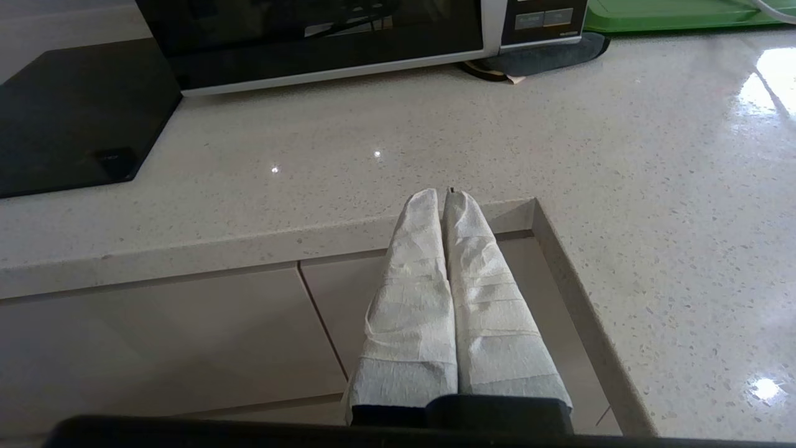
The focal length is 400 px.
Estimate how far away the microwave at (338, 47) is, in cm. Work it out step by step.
Physical size ≈ 41.4 cm
Endpoints: (160, 47), (527, 47)
Apparent size = 527 - 160 = 367 px
Distance = focal length · physical size / apparent size = 400 · 41.4 / 367 = 45.1 cm
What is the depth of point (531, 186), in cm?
34.3
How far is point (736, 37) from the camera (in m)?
0.487
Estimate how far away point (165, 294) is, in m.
0.344
